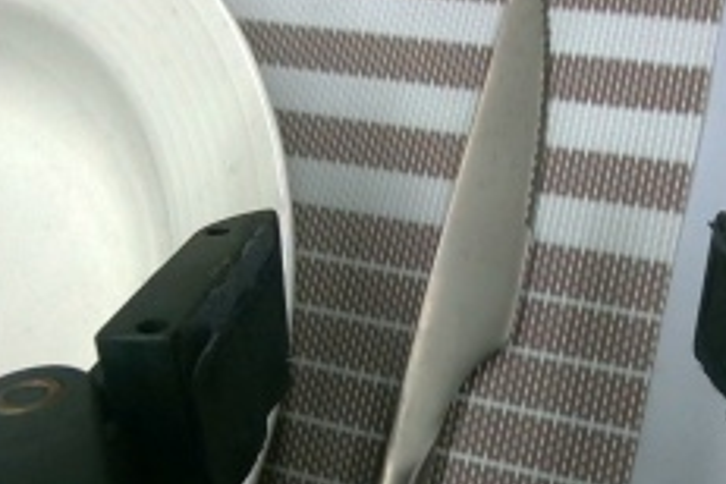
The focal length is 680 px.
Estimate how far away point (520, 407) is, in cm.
15.1
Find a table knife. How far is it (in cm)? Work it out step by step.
Position in the image: (473, 300)
Edge pixels: (425, 300), (512, 324)
Span in the image = √((512 − 425)² + (324 − 300)²) = 90 px
True span ≈ 2.0 cm
Distance = focal length × true span ÷ span in the image = 680 × 2.0 ÷ 90 = 15.1 cm
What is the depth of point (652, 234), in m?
0.15
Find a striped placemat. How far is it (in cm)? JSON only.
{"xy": [598, 224], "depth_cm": 15.3}
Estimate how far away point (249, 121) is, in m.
0.14
